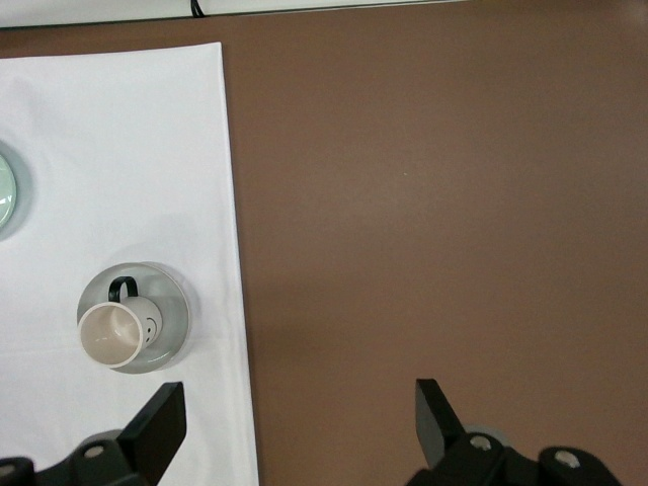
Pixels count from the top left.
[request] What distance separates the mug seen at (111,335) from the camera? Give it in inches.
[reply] 25.4 inches
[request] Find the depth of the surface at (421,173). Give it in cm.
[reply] 64.6 centimetres
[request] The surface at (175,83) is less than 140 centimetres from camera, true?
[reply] Yes
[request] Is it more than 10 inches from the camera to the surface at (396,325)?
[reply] Yes
